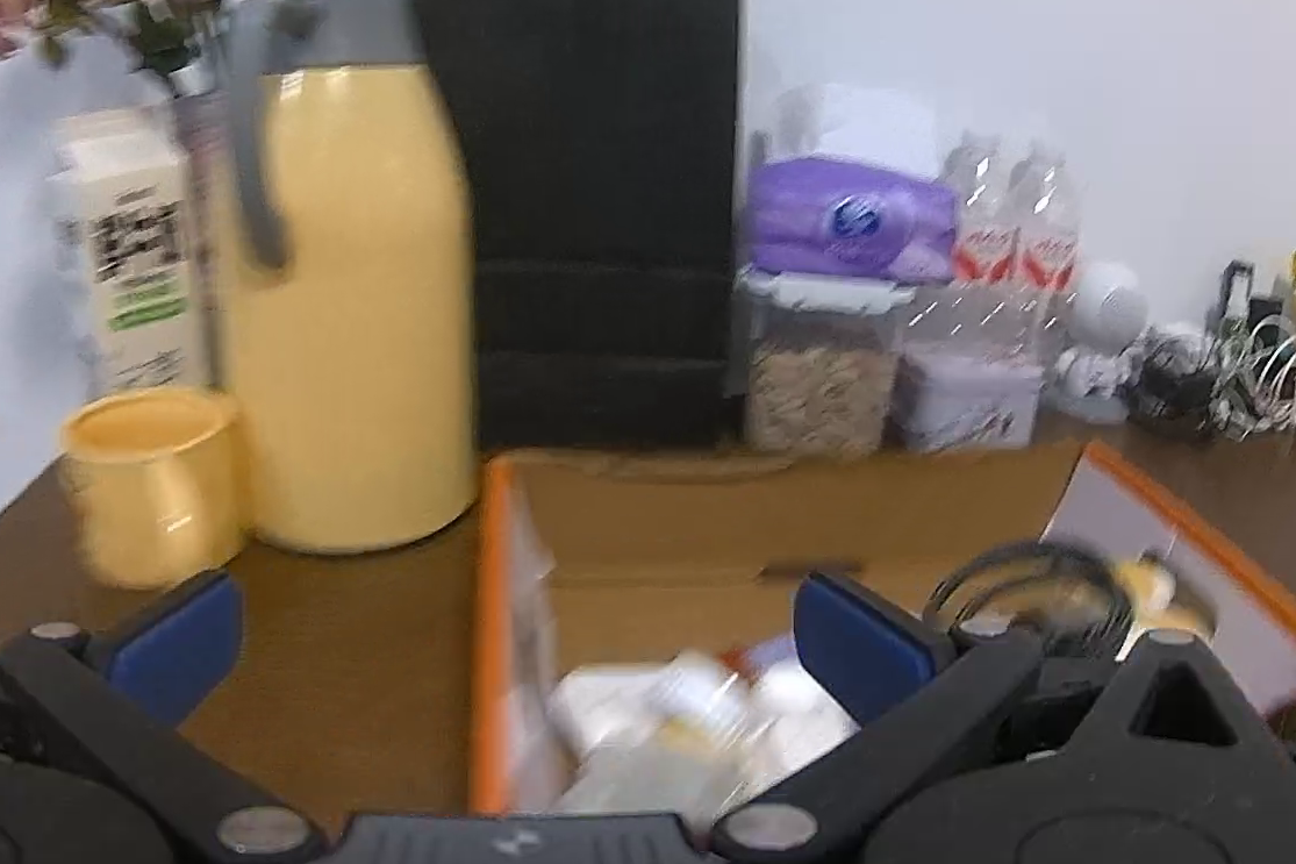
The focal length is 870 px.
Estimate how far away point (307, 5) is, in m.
0.384
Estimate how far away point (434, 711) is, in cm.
33.8
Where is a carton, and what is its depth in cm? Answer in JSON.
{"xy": [122, 186], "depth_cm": 48.0}
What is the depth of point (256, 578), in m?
0.427
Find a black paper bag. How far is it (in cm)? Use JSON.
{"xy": [587, 77], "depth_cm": 52.4}
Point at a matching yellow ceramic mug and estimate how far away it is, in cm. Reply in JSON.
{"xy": [149, 459], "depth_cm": 38.7}
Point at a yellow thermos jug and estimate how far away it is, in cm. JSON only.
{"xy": [342, 192], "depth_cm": 40.1}
